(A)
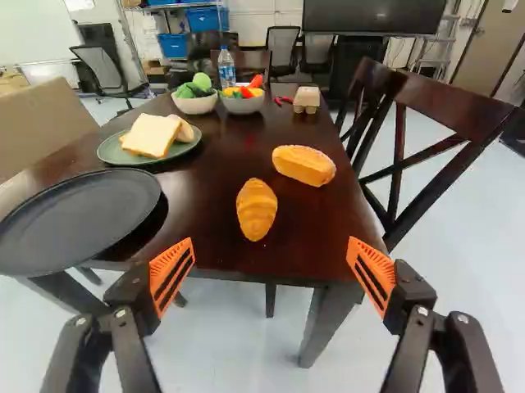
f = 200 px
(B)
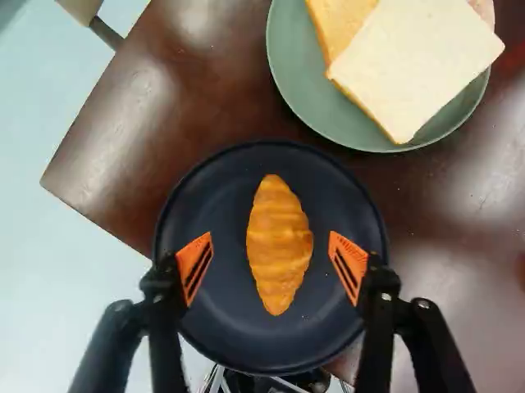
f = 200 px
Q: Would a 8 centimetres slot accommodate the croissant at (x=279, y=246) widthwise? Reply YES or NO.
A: YES
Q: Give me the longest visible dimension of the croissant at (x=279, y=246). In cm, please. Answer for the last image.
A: Roughly 14 centimetres at its longest.
